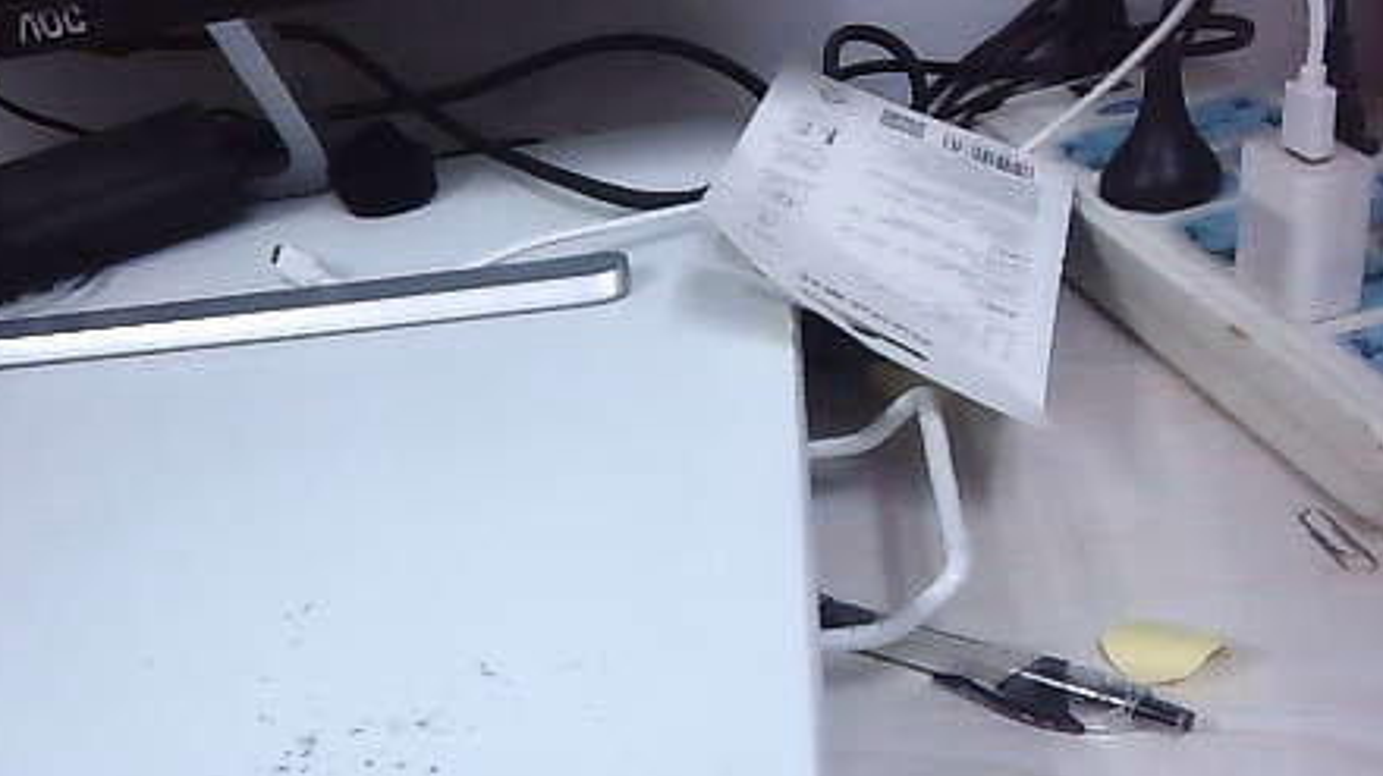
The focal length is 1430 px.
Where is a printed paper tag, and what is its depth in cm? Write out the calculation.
Location: (900, 224)
Edge pixels: (724, 166), (1057, 299)
Size in the image = √((1057 − 724)² + (299 − 166)²) = 359 px
True size ≈ 10.3 cm
Depth = focal length × true size / size in the image = 1430 × 10.3 / 359 = 41.0 cm
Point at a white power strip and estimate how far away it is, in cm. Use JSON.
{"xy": [1381, 362], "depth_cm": 36.2}
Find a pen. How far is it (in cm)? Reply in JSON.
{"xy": [1019, 686], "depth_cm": 33.6}
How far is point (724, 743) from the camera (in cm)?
25.1
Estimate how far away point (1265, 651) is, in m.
0.332
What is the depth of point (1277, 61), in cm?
53.5
